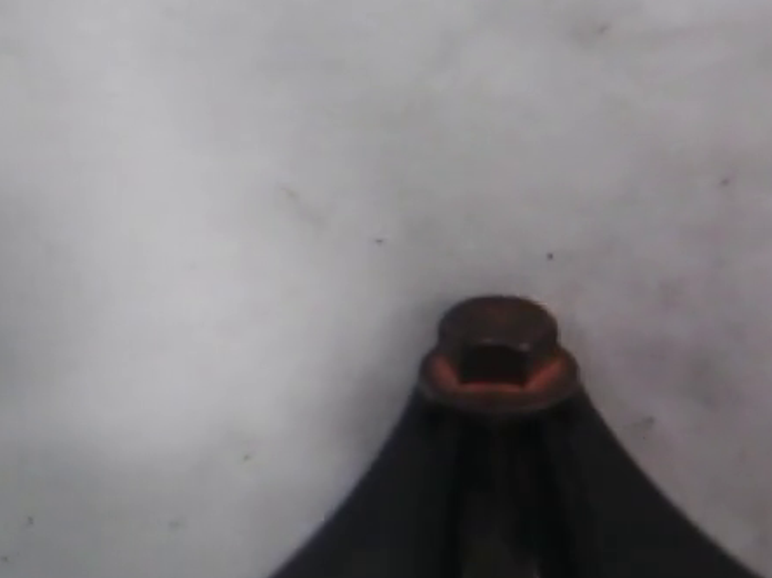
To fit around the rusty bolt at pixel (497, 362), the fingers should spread 1.9 cm.
